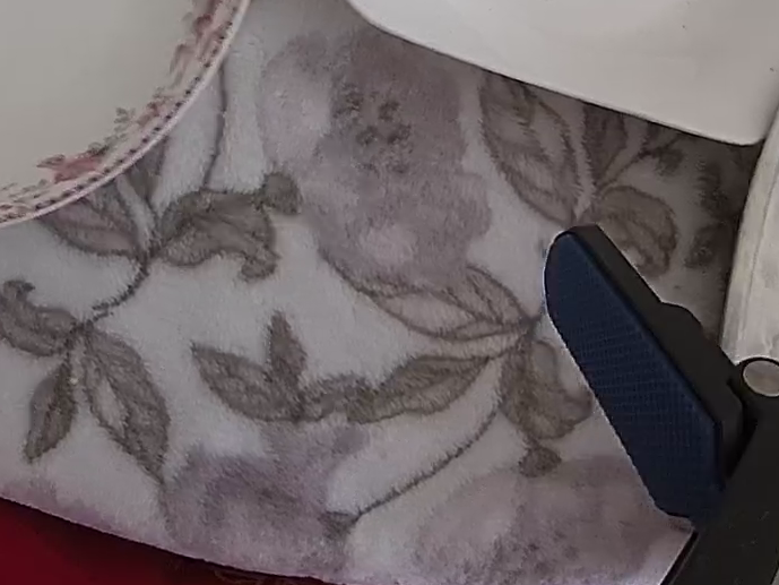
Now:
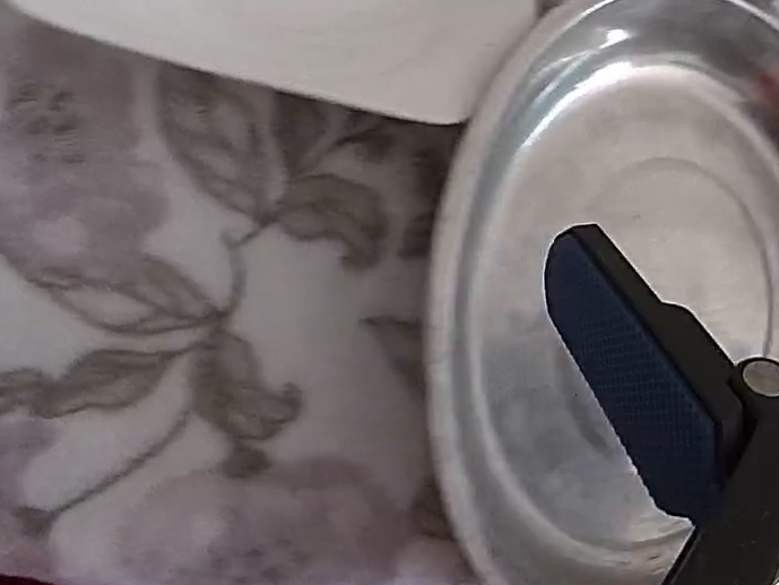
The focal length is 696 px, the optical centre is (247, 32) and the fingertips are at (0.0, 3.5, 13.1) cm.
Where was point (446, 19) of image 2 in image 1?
[730, 42]
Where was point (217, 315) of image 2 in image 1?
[529, 321]
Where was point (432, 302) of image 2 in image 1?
[730, 313]
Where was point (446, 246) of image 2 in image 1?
[743, 260]
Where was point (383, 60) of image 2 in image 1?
[680, 79]
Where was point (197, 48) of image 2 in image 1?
[519, 60]
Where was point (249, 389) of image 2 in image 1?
[551, 392]
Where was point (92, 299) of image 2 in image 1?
[415, 306]
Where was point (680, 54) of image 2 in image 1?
out of view
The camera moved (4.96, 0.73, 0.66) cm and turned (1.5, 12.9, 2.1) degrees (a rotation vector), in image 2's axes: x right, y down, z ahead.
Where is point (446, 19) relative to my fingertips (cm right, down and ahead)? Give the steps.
Match in image 1: (730, 42)
Lens distortion: too large to triangulate
Depth ≈ 20.8 cm
Right of the camera ≈ 6.1 cm
Down from the camera ≈ -0.4 cm
Offset = (right, down, depth) - fingertips = (6.1, -0.4, 20.8) - (0.0, 3.5, 13.1) = (6.1, -3.9, 7.7) cm
Between the fingers? no
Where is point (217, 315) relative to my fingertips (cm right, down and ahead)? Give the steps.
Match in image 1: (529, 321)
Lens distortion: too large to triangulate
Depth ≈ 17.5 cm
Right of the camera ≈ -0.8 cm
Down from the camera ≈ 7.6 cm
Offset = (right, down, depth) - fingertips = (-0.8, 7.6, 17.5) - (0.0, 3.5, 13.1) = (-0.8, 4.1, 4.4) cm
Between the fingers? no
